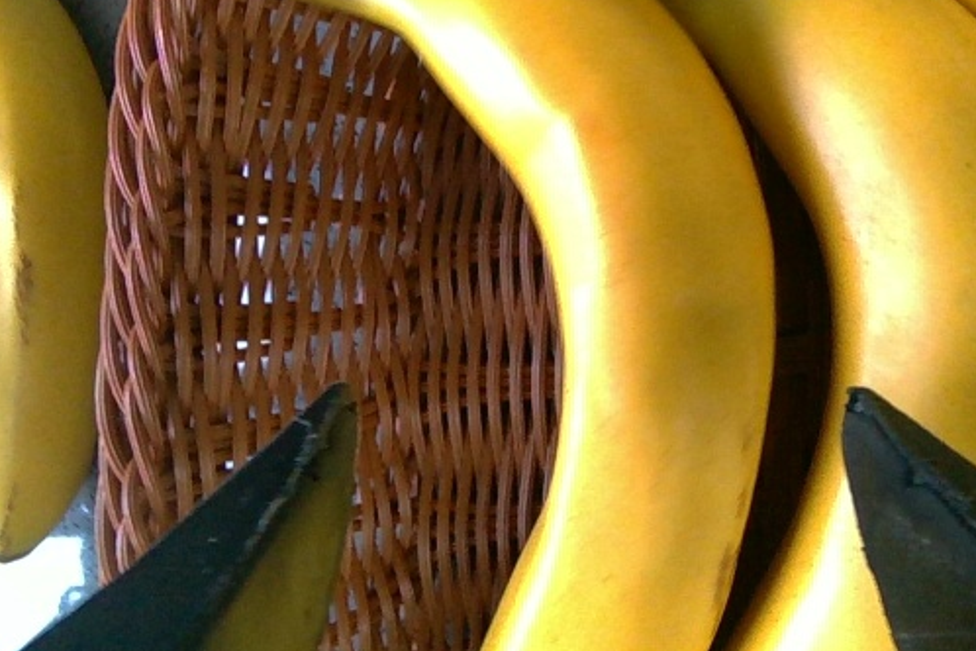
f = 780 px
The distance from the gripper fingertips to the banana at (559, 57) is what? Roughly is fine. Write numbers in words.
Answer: five centimetres
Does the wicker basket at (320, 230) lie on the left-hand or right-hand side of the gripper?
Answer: left
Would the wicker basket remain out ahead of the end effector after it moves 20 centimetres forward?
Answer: no
